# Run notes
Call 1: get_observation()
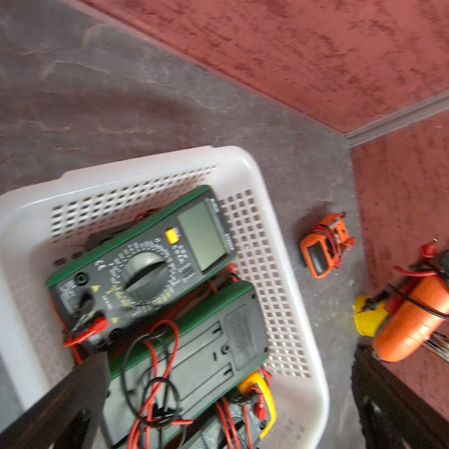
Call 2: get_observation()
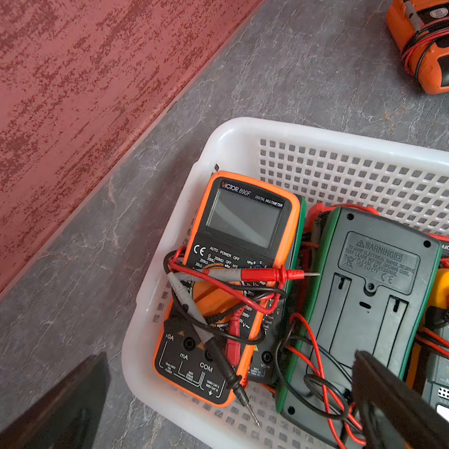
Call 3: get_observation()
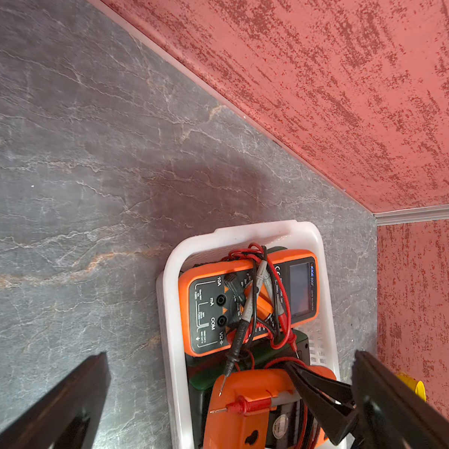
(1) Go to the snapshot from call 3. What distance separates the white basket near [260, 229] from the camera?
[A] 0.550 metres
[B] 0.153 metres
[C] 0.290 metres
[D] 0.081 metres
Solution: [C]
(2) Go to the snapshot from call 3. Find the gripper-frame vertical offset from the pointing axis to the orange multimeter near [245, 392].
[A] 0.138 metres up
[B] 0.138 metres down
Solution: [B]
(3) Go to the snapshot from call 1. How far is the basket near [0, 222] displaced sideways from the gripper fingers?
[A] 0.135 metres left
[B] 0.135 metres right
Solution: [A]
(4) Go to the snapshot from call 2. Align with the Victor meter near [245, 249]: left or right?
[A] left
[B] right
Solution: [B]
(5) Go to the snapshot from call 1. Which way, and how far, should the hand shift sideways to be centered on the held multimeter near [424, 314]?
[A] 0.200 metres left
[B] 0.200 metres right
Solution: [B]
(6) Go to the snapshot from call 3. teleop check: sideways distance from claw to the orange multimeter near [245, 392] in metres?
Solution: 0.015 metres right.
